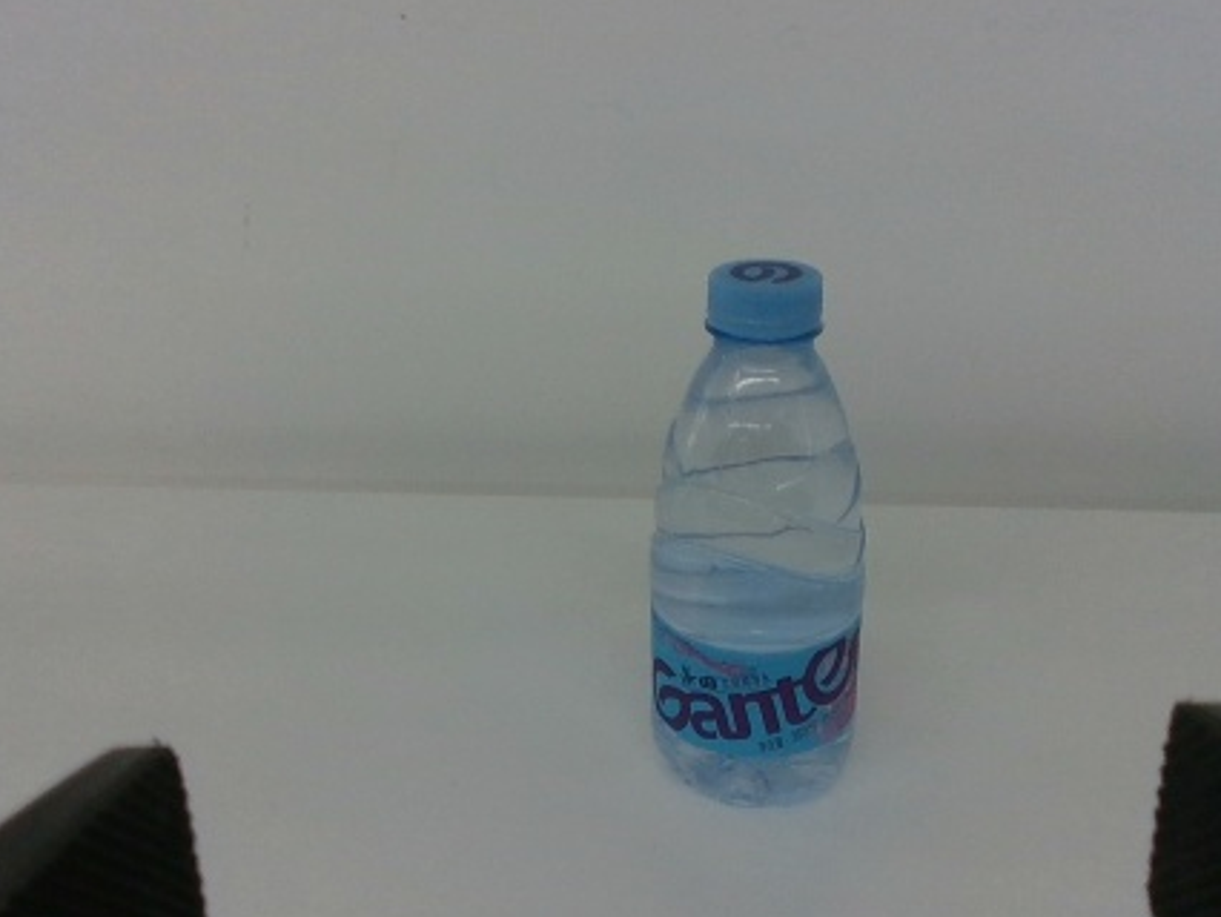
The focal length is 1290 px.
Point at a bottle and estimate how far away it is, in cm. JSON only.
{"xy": [760, 531], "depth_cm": 34.8}
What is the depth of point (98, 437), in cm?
67.2
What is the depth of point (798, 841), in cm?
38.7
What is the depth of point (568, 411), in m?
0.648
